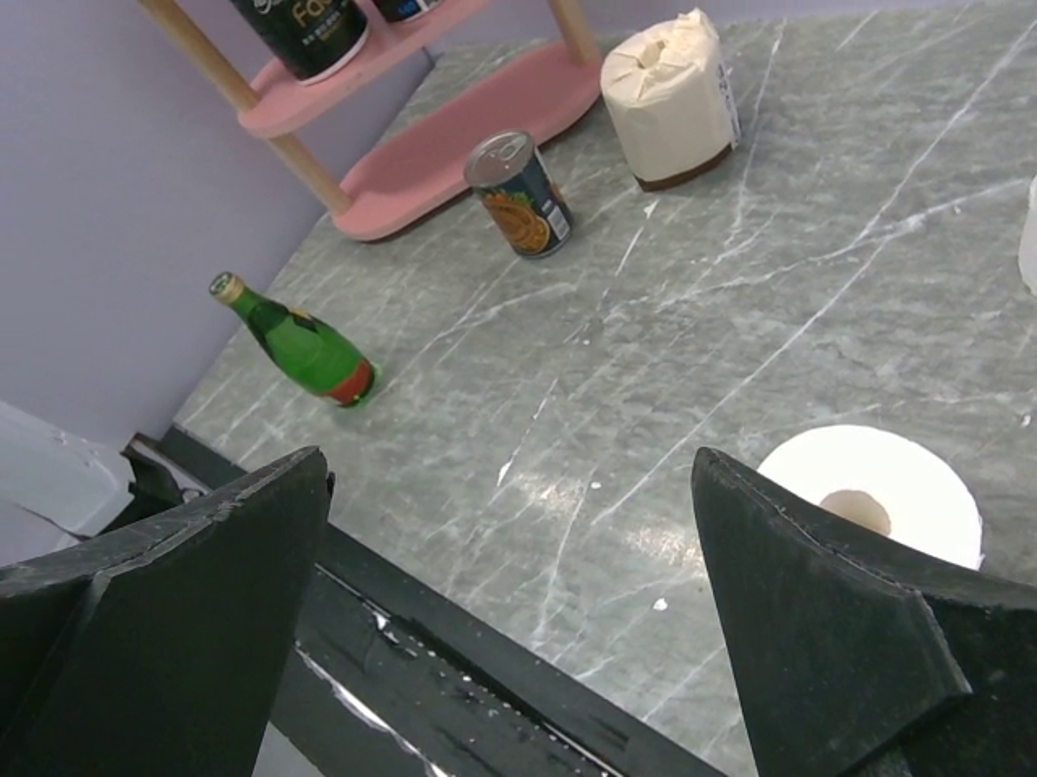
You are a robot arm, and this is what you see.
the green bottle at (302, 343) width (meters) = 0.056
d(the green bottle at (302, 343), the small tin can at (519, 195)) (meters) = 0.251
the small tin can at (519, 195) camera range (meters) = 0.602
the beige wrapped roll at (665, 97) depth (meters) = 0.551
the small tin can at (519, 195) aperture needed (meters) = 0.068
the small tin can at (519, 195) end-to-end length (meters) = 0.125
